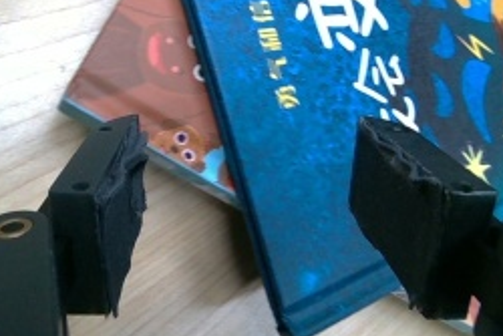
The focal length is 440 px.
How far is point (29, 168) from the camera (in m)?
0.126
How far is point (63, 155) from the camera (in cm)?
13.1
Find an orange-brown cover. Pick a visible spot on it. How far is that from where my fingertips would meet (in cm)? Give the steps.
Where the fingertips would meet: at (243, 150), depth ≈ 11.2 cm
Orange-brown cover: at (145, 73), depth ≈ 12.4 cm
Forward = object depth − fingertip depth = 12.4 − 11.2 = 1.2 cm
Right of the fingertips ≈ -2.7 cm
Down from the fingertips ≈ -2.2 cm
Total distance = √(forward² + right² + down²) = √(1.2² + (-2.7)² + (-2.2)²) = 3.7 cm
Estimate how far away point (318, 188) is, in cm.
12.2
